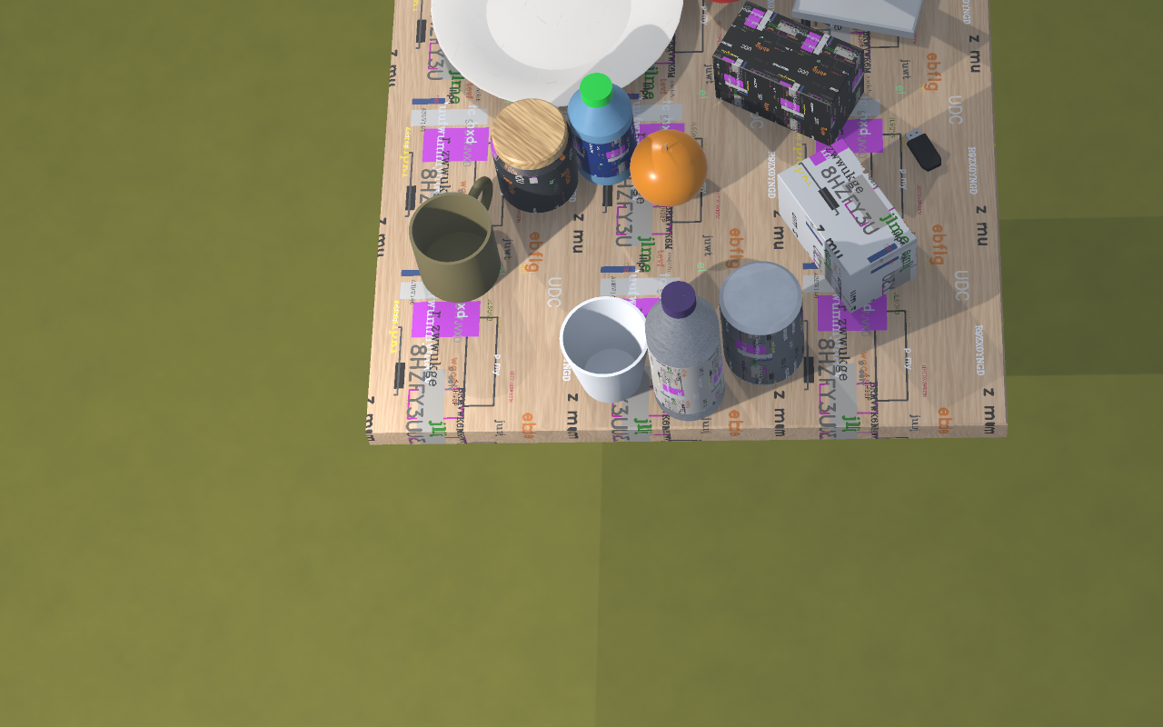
<question>Would you mind estimating how wide the bottle at (602, 130) is (m)? Format: JSON</question>
<answer>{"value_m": 0.06}</answer>
<question>Measure the box at (847, 225) for me, longest side. I need it in m. Format: JSON</question>
<answer>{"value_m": 0.14}</answer>
<question>I'm about to grab the can. How wide is it (m)? Format: JSON</question>
<answer>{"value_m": 0.07}</answer>
<question>0.07 m of clearance, enough for the box at (847, 225)? Format: JSON</question>
<answer>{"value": false}</answer>
